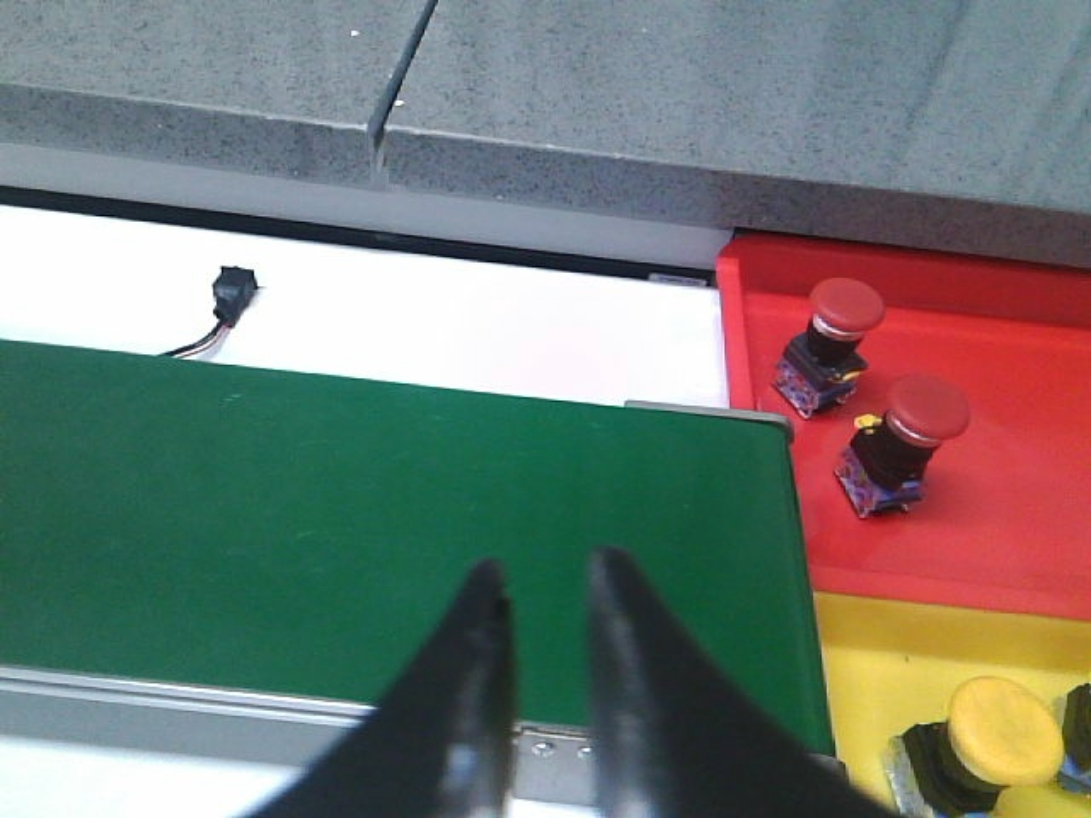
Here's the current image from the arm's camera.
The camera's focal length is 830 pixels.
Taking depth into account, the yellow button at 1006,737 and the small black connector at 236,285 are 44.9 cm apart.
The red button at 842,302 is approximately 3.6 cm in width.
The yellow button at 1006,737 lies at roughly 29.2 cm from the camera.
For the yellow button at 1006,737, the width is 3.7 cm.
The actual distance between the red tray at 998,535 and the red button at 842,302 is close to 14.4 cm.
